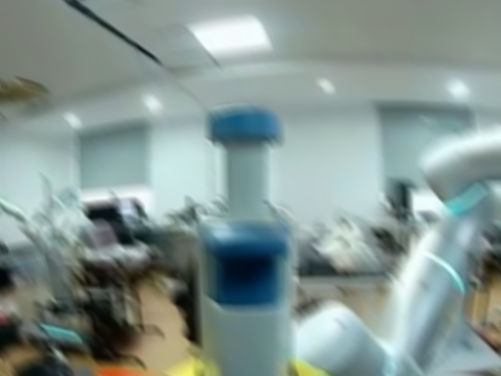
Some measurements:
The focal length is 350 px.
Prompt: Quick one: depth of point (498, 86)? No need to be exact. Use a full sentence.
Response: The depth of point (498, 86) is 3.6 m.

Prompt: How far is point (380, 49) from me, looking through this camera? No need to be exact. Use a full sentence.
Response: Point (380, 49) is at a depth of 3.3 m.

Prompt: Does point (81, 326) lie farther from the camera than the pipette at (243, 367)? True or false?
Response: true

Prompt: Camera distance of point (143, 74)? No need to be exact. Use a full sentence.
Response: The z-distance from the camera to point (143, 74) is 3.7 m.

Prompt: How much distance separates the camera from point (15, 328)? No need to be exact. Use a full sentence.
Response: Seen from the camera, point (15, 328) lies at a depth of 1.5 m.

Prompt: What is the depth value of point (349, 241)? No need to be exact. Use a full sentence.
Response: The camera sees point (349, 241) at a depth of 2.3 m.

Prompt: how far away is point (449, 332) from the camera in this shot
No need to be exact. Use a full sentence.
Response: Relative to the camera, point (449, 332) sits at a depth of 2.0 m.

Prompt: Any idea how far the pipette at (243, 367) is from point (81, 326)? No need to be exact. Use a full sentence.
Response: The actual distance between the pipette at (243, 367) and point (81, 326) is close to 2.7 m.

